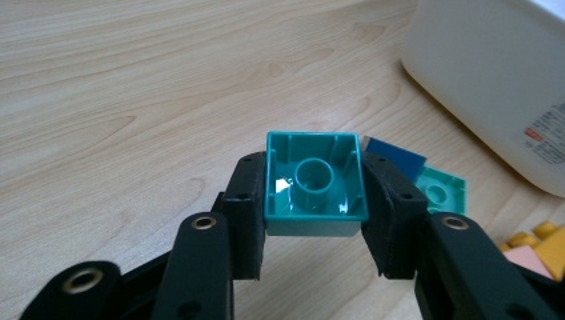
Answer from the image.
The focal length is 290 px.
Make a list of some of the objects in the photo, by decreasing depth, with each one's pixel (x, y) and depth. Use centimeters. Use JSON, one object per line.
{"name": "white plastic container", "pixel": [497, 66], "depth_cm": 16.5}
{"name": "blue toy block", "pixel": [411, 164], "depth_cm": 15.4}
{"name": "pink toy block", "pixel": [524, 256], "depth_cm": 12.9}

